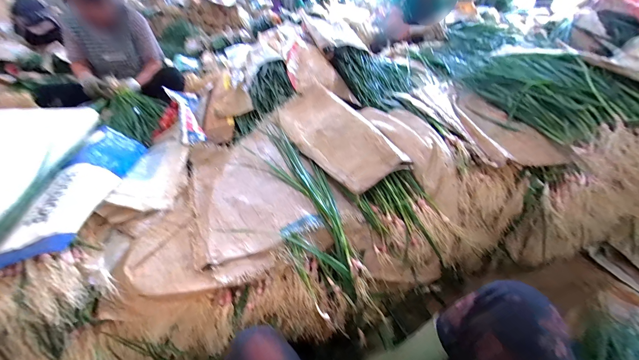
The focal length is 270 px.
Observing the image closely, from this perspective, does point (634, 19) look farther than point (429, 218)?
Yes

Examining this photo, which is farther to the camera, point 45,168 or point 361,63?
point 361,63

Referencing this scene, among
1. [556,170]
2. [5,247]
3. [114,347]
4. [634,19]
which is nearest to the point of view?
[5,247]

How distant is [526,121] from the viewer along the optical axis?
0.712 meters

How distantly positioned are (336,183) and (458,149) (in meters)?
0.319

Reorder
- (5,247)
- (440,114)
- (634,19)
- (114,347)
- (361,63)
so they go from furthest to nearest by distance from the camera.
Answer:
(634,19), (361,63), (440,114), (114,347), (5,247)

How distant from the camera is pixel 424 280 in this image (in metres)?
0.631

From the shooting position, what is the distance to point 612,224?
0.649 metres

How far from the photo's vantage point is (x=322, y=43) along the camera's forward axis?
1.112m

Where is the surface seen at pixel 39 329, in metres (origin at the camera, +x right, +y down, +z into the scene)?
(-0.531, 0.283, 0.519)

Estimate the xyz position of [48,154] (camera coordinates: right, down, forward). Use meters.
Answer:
(-0.638, -0.061, 0.645)

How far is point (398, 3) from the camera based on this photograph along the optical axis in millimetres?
1724

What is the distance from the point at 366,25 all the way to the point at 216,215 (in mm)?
2280

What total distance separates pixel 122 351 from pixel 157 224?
0.915 feet

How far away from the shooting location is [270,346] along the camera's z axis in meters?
0.440

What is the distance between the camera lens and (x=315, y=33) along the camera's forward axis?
1.134 m

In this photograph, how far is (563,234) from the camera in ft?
2.343

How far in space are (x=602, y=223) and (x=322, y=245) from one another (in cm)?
66.3

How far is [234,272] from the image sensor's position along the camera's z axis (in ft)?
1.949

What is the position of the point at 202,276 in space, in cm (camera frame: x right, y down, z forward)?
(-25.8, 21.2, 60.2)

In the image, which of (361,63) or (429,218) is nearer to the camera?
(429,218)

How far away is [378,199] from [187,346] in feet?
1.859

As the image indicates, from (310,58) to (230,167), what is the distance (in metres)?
0.534
